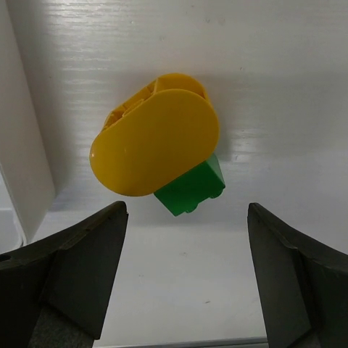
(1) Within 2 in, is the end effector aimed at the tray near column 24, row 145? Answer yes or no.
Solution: No.
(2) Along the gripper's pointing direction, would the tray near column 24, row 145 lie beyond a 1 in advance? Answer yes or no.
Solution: No.
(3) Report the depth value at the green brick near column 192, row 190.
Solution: About 6 in.
